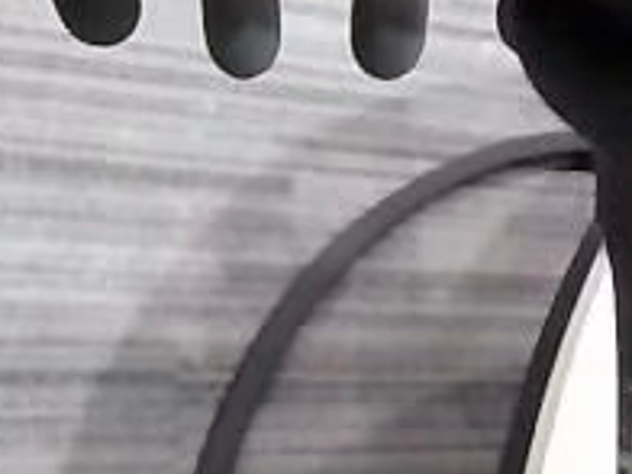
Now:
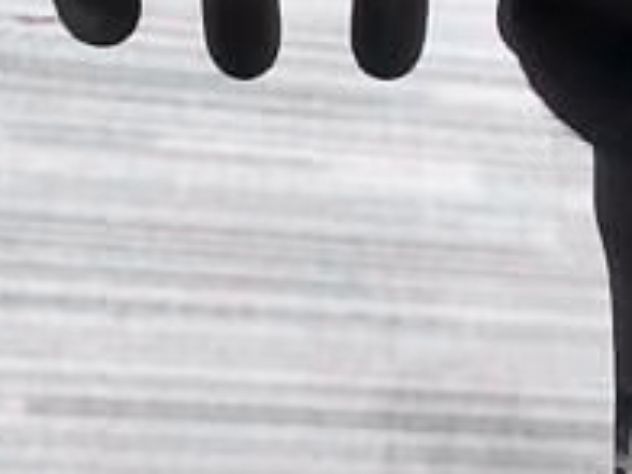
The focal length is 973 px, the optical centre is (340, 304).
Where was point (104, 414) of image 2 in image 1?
out of view
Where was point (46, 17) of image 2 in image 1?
out of view
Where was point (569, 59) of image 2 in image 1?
on the gripper
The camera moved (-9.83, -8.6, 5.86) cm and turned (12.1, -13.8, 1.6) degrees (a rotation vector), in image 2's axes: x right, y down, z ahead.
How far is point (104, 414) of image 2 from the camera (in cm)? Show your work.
In image 1: out of view, so can't triangulate
Depth by eye ≈ 55.3 cm
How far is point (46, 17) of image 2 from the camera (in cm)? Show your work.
In image 1: out of view, so can't triangulate
Depth by eye ≈ 63.1 cm
